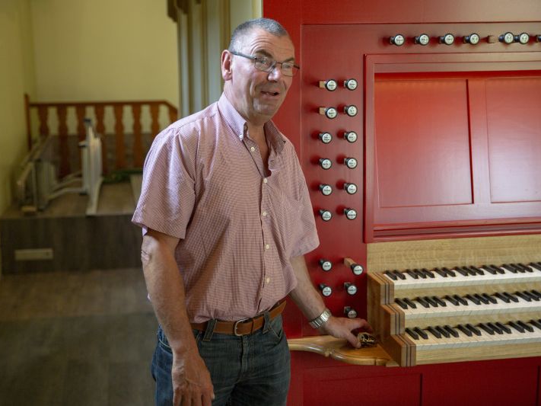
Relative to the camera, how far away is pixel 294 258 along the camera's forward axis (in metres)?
2.22

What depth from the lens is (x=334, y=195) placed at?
258cm

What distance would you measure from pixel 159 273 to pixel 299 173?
61cm

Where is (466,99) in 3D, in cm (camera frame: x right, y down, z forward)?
(81, -43, 275)

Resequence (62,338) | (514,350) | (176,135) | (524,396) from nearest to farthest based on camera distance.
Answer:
(176,135) → (514,350) → (524,396) → (62,338)

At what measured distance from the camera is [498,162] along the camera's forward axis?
109 inches

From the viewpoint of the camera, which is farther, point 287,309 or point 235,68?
point 287,309

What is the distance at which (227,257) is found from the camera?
1.83 metres

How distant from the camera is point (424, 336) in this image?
2.38 metres

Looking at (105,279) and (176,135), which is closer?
(176,135)

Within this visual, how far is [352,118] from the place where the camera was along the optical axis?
2.55 metres

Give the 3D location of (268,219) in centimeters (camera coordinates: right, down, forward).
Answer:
(0, 5, 192)

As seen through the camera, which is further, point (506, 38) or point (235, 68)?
point (506, 38)

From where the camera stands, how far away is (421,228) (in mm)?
2667

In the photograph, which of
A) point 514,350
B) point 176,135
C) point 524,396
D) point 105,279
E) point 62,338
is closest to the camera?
point 176,135

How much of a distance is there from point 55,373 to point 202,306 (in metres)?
2.45

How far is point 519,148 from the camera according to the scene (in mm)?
2786

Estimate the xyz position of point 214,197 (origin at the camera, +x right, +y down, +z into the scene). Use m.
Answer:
(-0.15, -0.01, 1.81)

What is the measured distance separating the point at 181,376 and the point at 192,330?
154 mm

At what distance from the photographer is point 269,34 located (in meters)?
1.82

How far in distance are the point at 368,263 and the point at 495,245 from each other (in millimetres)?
520

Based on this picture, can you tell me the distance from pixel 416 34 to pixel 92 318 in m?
3.32

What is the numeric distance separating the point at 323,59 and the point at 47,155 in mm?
6361
